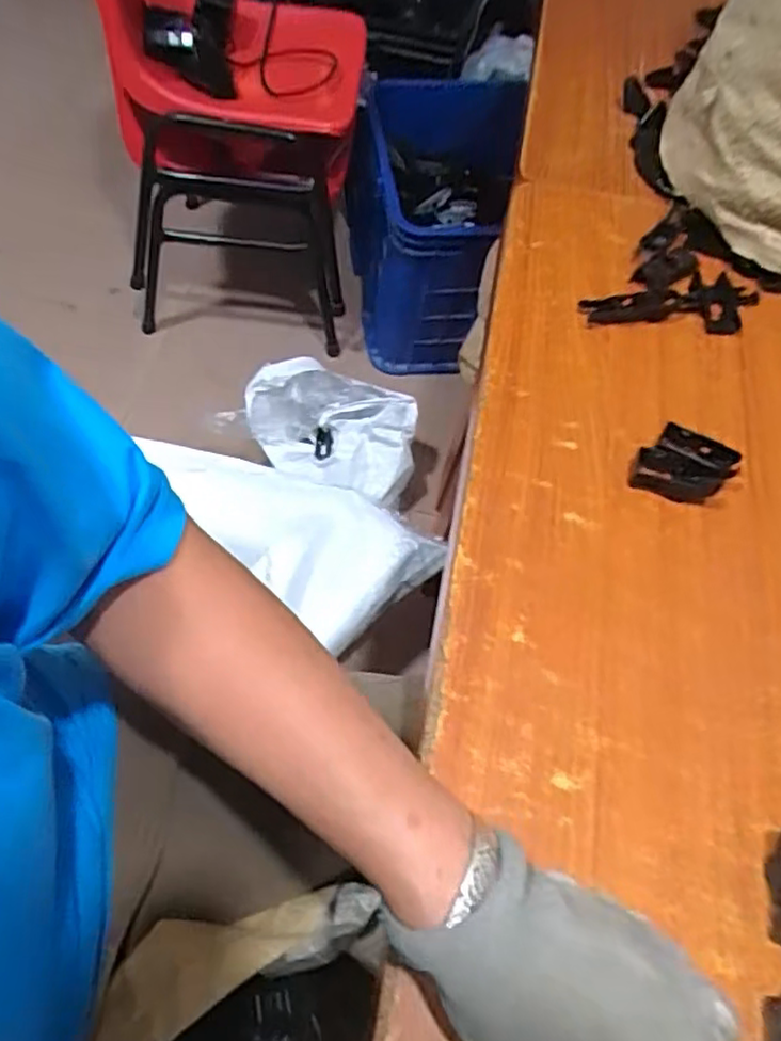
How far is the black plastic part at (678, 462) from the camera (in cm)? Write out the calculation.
Edges: (638, 449), (725, 484)
Real size ≈ 6.0 cm
Apparent size = √((725 − 638)² + (484 − 449)²) = 94 px
Focal length ≈ 730 px
Distance from the camera = focal length × real size ÷ apparent size = 730 × 6.0 ÷ 94 = 46.6 cm
